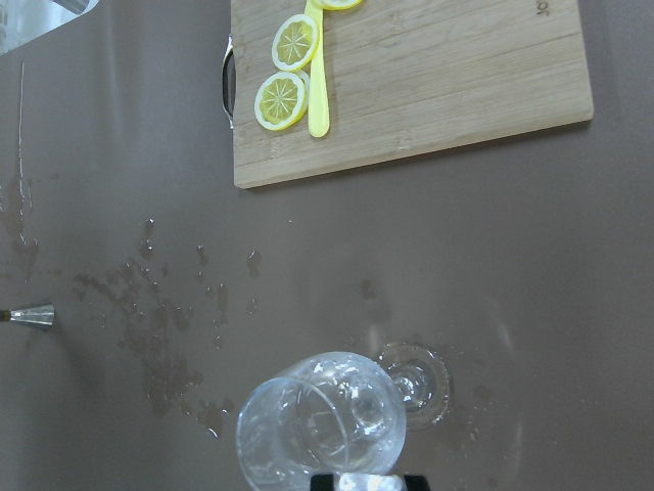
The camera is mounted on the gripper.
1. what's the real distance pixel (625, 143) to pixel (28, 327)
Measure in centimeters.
73.0 cm
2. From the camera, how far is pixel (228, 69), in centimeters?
53.4 cm
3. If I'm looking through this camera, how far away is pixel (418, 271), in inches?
16.1 in
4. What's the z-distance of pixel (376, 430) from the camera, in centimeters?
24.0 cm
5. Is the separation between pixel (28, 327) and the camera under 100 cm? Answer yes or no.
yes
